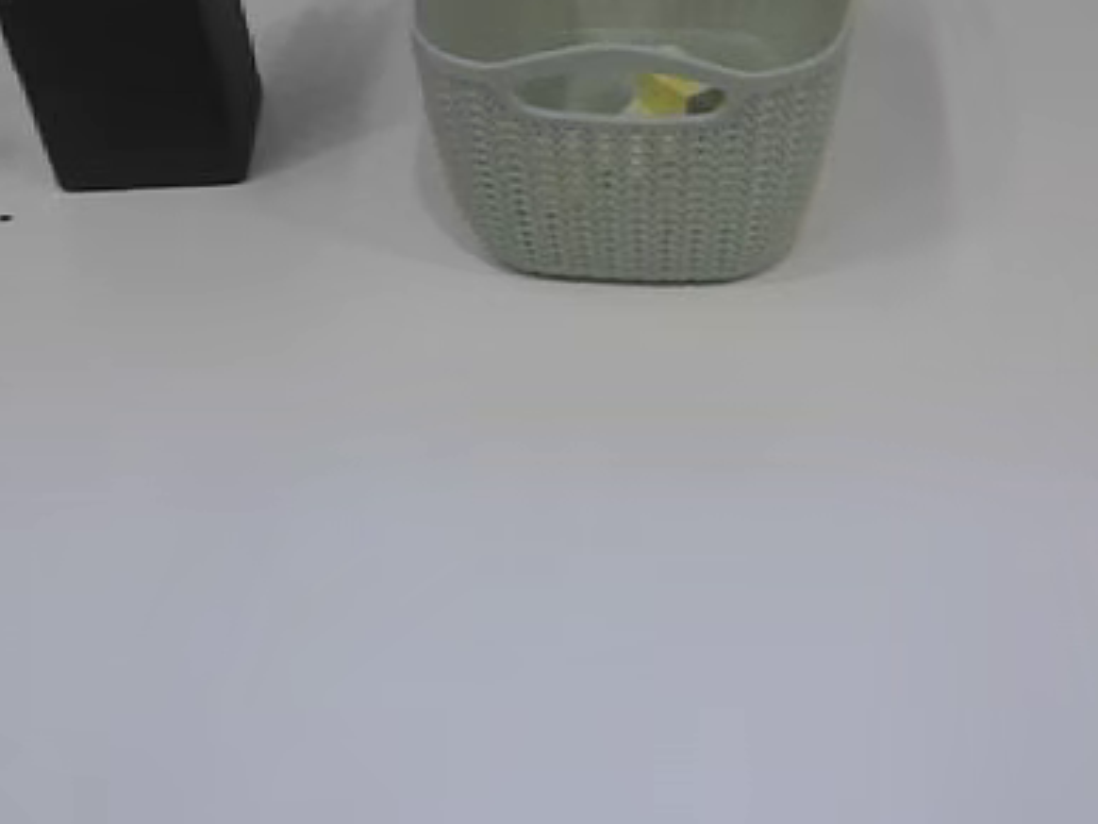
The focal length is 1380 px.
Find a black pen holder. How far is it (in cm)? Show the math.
Position in the image: (128, 80)
Endpoints: (24, 87), (261, 87)
Size in the image = 261 - 24 = 237 px
Physical size ≈ 9.0 cm
Distance = focal length * physical size / size in the image = 1380 * 9.0 / 237 = 52.4 cm
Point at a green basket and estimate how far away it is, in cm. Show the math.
Position in the image: (635, 140)
Endpoints: (431, 134), (830, 134)
Size in the image = 830 - 431 = 399 px
Physical size ≈ 14.0 cm
Distance = focal length * physical size / size in the image = 1380 * 14.0 / 399 = 48.4 cm
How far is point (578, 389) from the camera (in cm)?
48.8
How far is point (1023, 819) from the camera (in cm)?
38.0
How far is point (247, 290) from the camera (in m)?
0.521
